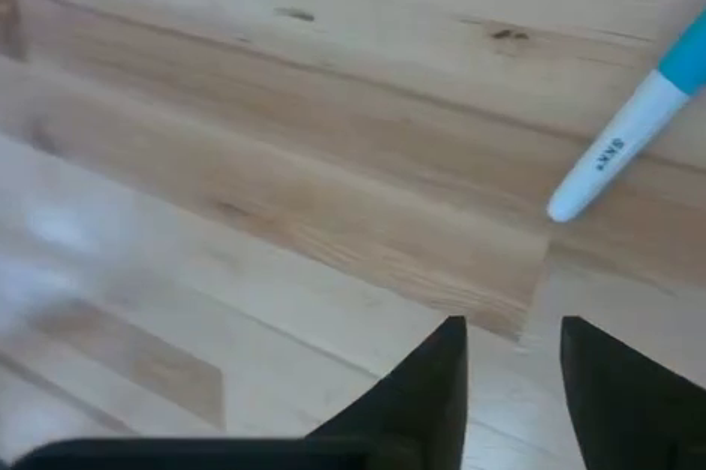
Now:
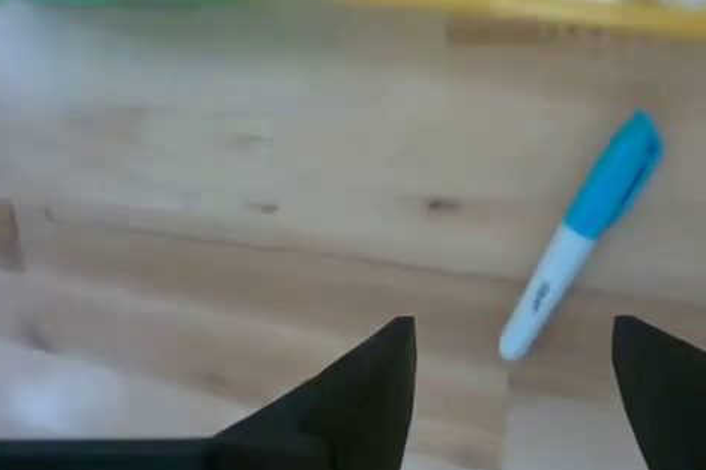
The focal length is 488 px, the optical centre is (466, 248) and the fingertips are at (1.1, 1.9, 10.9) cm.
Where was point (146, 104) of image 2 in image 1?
out of view
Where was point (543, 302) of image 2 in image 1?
[611, 161]
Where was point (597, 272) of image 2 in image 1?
[673, 138]
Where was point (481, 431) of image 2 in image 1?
[508, 298]
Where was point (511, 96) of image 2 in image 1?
out of view
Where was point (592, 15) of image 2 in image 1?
out of view
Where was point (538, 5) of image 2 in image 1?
out of view
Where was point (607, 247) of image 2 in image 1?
[696, 108]
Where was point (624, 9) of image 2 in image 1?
out of view
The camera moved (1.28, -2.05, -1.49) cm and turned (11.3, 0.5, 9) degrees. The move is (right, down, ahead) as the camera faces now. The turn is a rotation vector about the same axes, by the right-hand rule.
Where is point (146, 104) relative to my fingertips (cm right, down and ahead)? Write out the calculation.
In image 1: out of view, so can't triangulate
Estimated depth ≈ 20.4 cm
Right of the camera ≈ -13.6 cm
Down from the camera ≈ -6.1 cm
Offset = (right, down, depth) - fingertips = (-13.6, -6.1, 20.4) - (1.1, 1.9, 10.9) = (-14.7, -8.0, 9.5) cm
Between the fingers? no
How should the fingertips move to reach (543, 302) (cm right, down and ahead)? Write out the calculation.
In image 1: (611, 161)
Lens distortion: small
With the camera's turn undone = (611, 161) rotated by (-11.3, -0.5, -9) degrees = (596, 237)
Shift in y = 237 - 302 = -65 px
Pixels from centre = 237 - 248 = -11 px
Depth = (focal length × move down - pixels from centre × move ahead) / shift = (488 × (-2.05) - (-11) × (-1.49)) / (-65) = (-1000.4 - 16.39) / (-65) = -1016.79 / (-65) = 15.6 cm
Right of the camera = (x - centre x) × depth / focal length = (543 - 466) × 15.6 / 488 = 2.5 cm
Down from the camera = (y - centre y) × depth / focal length = (302 - 248) × 15.6 / 488 = 1.7 cm
Offset = (right, down, depth) - fingertips = (2.5, 1.7, 15.6) - (1.1, 1.9, 10.9) = (1.4, -0.2, 4.7) cm
Between the fingers? no
